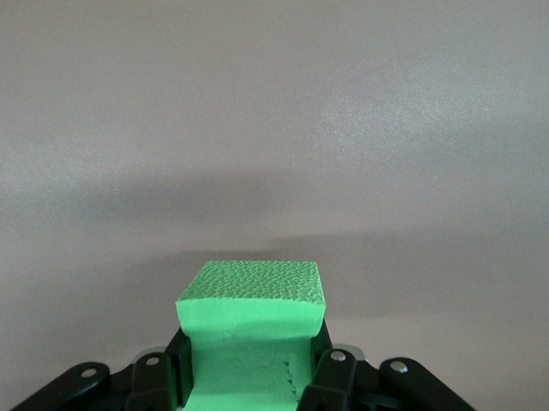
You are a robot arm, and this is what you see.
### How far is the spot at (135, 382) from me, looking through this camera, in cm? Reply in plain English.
The estimated depth of the spot at (135, 382) from the camera is 10.1 cm.

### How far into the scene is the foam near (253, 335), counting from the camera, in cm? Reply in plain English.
The camera sees the foam near (253, 335) at a depth of 12.9 cm.

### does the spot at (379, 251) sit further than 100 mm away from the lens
Yes

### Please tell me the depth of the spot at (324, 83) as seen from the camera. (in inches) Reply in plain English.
In this image, the depth of the spot at (324, 83) is roughly 8.7 in.

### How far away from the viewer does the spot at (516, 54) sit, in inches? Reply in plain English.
In camera coordinates, the spot at (516, 54) has a depth of 8.6 in.

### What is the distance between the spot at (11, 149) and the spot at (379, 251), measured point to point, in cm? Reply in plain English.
Taking depth into account, the spot at (11, 149) and the spot at (379, 251) are 26.9 cm apart.

